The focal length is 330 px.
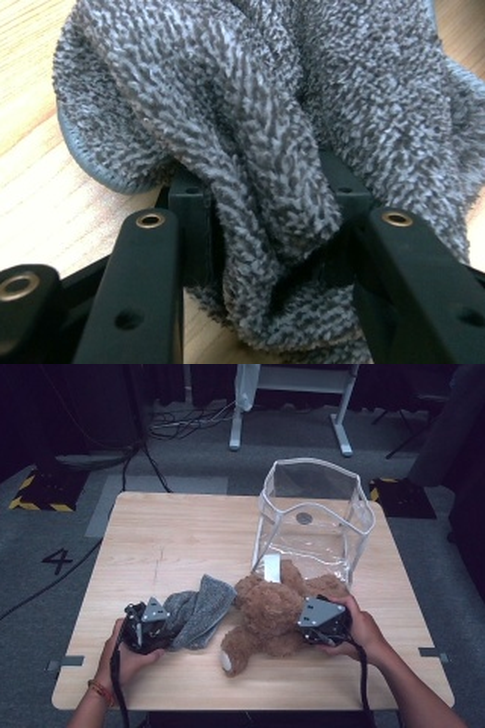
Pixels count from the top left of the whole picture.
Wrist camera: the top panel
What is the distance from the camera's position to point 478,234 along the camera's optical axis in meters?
0.137

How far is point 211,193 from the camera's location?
0.084 meters

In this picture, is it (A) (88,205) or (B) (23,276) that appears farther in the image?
(A) (88,205)

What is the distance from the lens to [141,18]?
0.266ft

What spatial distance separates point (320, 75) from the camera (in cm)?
10.2

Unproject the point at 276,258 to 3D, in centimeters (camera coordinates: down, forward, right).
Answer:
(2.0, 8.5, 0.9)

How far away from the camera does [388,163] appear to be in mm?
91

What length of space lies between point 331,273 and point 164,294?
0.048 meters

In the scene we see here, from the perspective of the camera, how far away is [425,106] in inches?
3.78

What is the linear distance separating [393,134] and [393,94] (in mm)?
13

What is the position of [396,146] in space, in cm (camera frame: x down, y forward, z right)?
(-1.0, 9.2, 4.3)

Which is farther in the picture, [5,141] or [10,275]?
[5,141]

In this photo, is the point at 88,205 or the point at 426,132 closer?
the point at 426,132

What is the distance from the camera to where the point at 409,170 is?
3.53 inches

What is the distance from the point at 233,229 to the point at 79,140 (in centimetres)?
5.6

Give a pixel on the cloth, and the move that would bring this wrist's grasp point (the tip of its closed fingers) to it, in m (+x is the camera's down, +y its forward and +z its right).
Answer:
[255,91], offset (-0.017, -0.028, 0.001)

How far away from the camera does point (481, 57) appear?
174 millimetres

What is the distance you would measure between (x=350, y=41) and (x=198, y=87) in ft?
0.169
